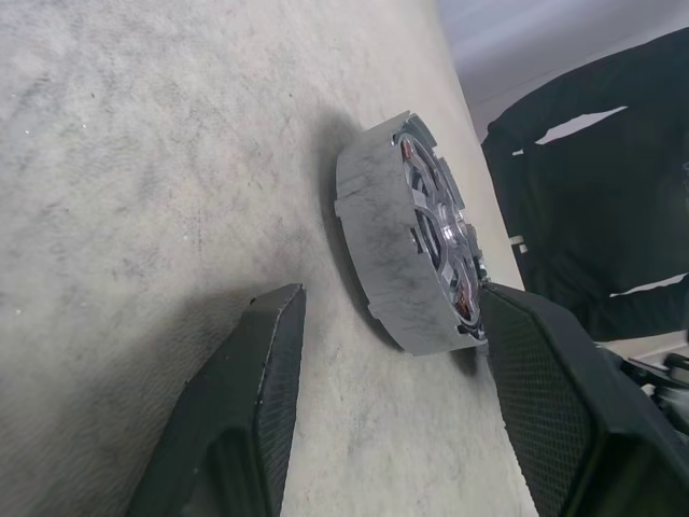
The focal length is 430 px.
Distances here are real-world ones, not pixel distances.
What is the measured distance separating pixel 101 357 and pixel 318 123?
11.5 centimetres

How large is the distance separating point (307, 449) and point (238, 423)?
0.140 ft

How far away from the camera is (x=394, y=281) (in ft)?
0.45

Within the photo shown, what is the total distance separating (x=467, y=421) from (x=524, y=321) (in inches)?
5.57

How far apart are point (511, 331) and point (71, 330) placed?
78 mm

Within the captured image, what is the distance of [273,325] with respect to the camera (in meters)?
0.08

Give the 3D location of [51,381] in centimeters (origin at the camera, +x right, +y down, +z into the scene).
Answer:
(-4.2, 1.6, 6.0)

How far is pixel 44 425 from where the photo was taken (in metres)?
0.06

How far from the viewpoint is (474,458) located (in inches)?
7.68

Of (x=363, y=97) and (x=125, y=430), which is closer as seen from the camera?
(x=125, y=430)

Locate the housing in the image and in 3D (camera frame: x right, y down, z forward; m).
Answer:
[415, 259], at (0.022, -0.002, 0.133)

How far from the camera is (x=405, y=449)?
0.14 meters

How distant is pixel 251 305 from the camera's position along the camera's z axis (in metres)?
0.09

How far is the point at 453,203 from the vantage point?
18.7 centimetres

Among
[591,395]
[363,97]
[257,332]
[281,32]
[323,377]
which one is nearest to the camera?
[591,395]

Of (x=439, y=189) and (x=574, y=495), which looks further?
(x=439, y=189)

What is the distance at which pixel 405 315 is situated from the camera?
0.14 m

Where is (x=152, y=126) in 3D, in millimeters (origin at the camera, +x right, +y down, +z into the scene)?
(-40, -29, 88)
